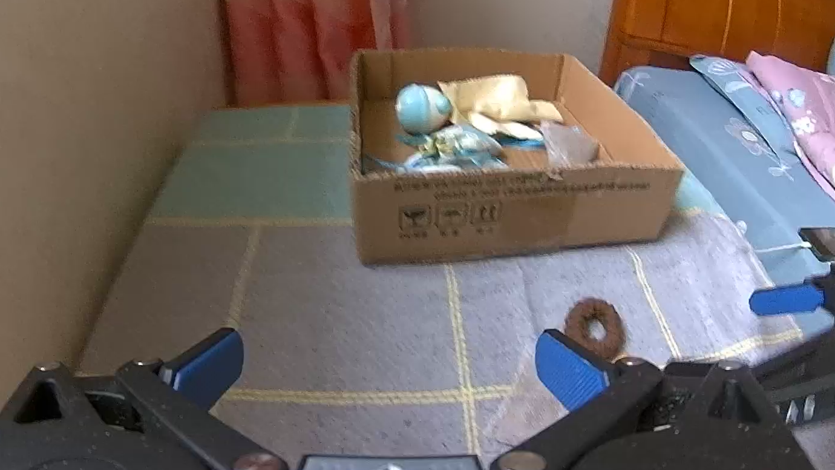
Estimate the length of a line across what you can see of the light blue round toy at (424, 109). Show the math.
Physical size: about 5.4 cm
Edge pixels: (394, 109), (452, 109)
Apparent size = 452 - 394 = 58 px
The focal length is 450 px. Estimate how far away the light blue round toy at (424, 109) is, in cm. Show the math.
Depth = focal length * physical size / apparent size = 450 * 5.4 / 58 = 41.9 cm
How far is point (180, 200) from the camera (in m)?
0.378
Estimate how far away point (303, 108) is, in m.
0.507
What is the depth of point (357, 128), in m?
0.319
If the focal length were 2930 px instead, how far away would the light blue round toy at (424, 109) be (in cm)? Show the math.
Depth = focal length * physical size / apparent size = 2930 * 5.4 / 58 = 272.8 cm
